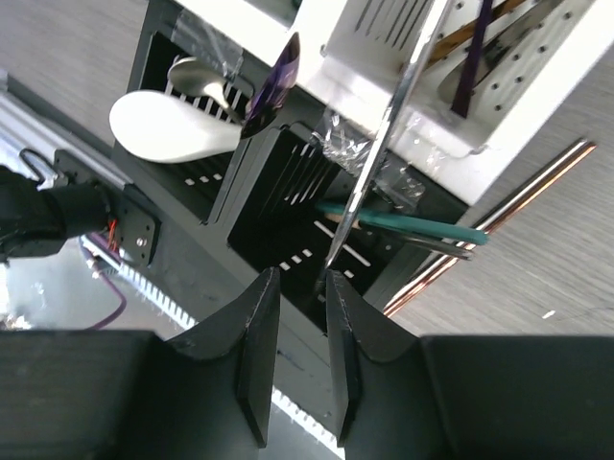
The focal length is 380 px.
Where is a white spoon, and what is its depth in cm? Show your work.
Position in the image: (156, 126)
Opposite edges: (162, 162), (182, 102)
Span in the image = sqrt((182 - 162)**2 + (162 - 102)**2) = 63 px
Physical span ~ 3.7 cm
Distance from the camera = focal length * physical span / span in the image = 380 * 3.7 / 63 = 22.3 cm
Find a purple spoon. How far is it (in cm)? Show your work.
Position in the image: (270, 100)
Opposite edges: (245, 137), (299, 49)
Span in the image = sqrt((299 - 245)**2 + (137 - 49)**2) = 103 px
Physical span ~ 3.4 cm
Distance from the camera = focal length * physical span / span in the image = 380 * 3.4 / 103 = 12.5 cm
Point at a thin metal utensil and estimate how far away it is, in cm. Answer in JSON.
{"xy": [436, 16], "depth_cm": 11.6}
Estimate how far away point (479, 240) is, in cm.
10.8
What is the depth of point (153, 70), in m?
0.206
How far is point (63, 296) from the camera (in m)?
0.600
